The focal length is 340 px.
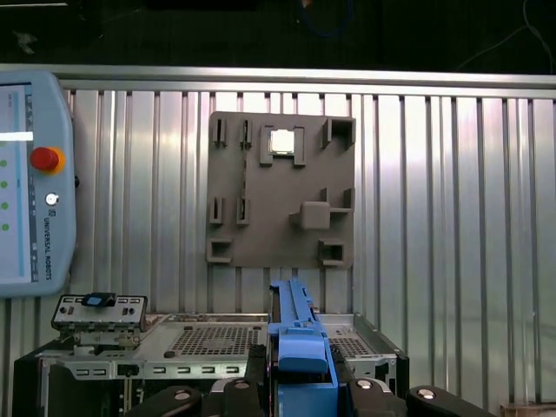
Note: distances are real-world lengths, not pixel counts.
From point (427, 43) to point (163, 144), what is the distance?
129.3cm

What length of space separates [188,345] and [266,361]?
247 millimetres

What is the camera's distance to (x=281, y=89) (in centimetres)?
49.7

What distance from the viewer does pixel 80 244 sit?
1.560 ft

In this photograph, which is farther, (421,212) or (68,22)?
(68,22)

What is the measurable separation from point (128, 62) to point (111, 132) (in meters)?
0.998

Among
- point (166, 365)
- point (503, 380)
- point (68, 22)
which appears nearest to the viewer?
point (166, 365)

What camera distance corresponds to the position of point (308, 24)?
4.389ft

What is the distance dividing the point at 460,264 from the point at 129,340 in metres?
0.450

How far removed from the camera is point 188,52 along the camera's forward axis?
51.80 inches

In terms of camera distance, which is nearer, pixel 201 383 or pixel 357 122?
pixel 201 383

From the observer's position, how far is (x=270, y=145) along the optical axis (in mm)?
474

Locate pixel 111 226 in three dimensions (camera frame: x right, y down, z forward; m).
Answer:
(-0.233, 0.020, 0.479)

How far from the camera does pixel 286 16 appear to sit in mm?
1335

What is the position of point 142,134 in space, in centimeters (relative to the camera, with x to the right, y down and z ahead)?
(-19.2, -11.1, 48.6)

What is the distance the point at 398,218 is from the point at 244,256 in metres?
0.229

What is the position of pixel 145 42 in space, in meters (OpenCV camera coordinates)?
(-0.510, -0.655, 1.310)

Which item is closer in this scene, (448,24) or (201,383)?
(201,383)

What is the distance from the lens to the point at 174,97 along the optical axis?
19.31 inches

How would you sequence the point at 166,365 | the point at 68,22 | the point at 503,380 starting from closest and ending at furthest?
the point at 166,365
the point at 503,380
the point at 68,22

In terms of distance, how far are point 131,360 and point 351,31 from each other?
1.403 metres

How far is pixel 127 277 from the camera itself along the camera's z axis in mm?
477

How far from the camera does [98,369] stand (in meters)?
0.305
